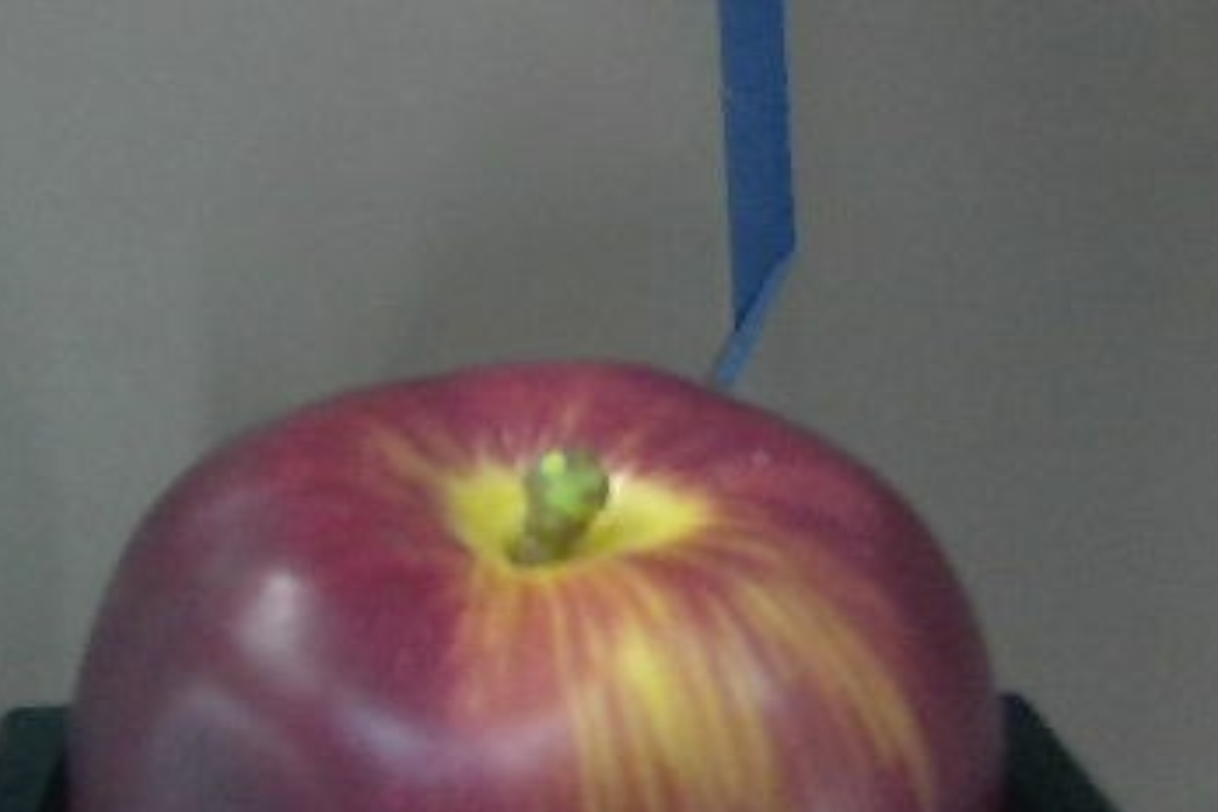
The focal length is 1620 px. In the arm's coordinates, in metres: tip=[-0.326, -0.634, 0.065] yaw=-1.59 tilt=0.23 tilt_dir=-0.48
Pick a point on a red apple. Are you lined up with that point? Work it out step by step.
Red apple: pixel (537, 733)
Where the gripper would land: (506, 756)
Error right in the image: about -0.002 m
Error up in the image: about 0.009 m
Image right, in the arm's axes = (cos(yaw), sin(yaw)) = (cos(-1.59), sin(-1.59)) = (-0.019, -1.000)
Image up, in the arm's axes = (-sin(yaw), cos(yaw)) = (1.000, -0.019)
Move = error right * image right + error up * image up = -0.002 * (-0.019, -1.000) + 0.009 * (1.000, -0.019) = (0.009, 0.002) m
Goal = tip + move = (-0.326, -0.634) + (0.009, 0.002) = (-0.317, -0.632) m
Distance to move = sqrt(0.009^2 + 0.002^2) = 0.009 m
Lined up (within 0.02 m)? 0.009 < 0.02, so yes
